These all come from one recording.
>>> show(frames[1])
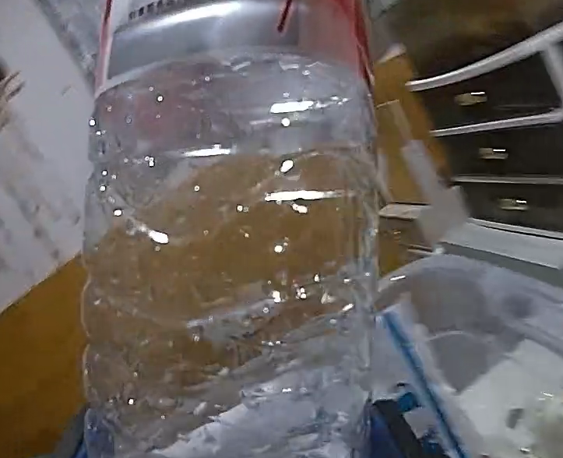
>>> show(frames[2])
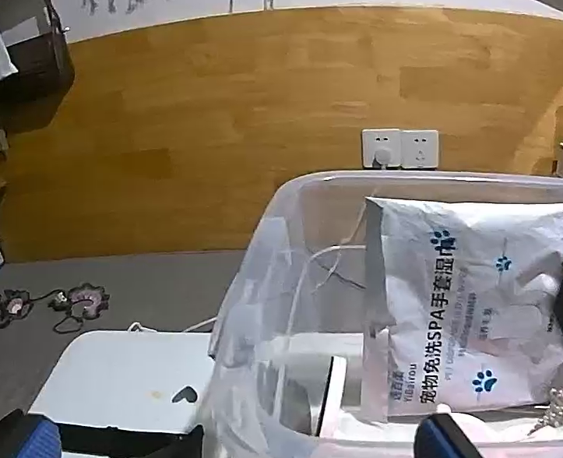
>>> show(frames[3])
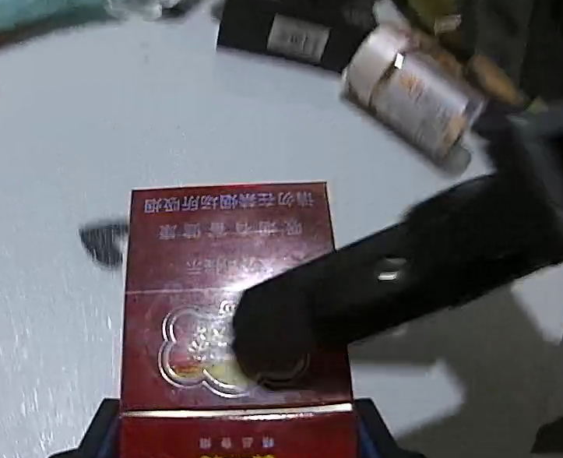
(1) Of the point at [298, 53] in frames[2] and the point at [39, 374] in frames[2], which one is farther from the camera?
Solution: The point at [298, 53] in frames[2]
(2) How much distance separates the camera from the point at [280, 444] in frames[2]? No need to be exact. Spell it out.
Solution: One hundred forty-six millimetres
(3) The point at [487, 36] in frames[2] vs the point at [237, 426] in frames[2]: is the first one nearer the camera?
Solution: No
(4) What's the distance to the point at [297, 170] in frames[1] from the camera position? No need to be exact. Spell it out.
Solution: Eighty-six millimetres
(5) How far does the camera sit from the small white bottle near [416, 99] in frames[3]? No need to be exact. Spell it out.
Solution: Two hundred fifty-nine millimetres
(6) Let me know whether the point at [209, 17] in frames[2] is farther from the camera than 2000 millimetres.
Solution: No
